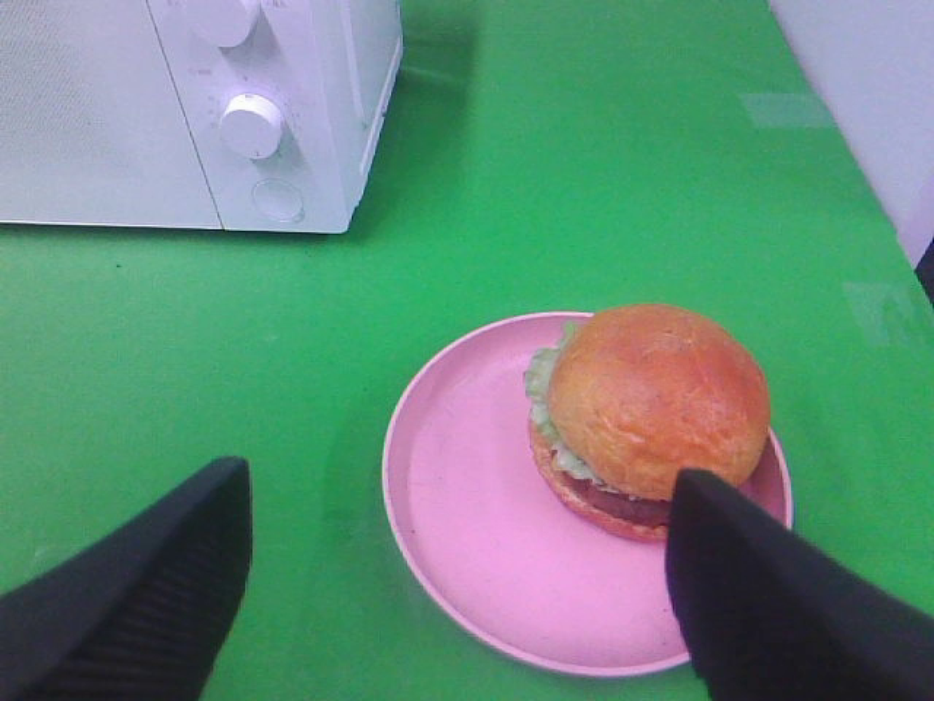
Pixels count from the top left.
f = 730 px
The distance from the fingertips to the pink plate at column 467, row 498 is 273 mm.
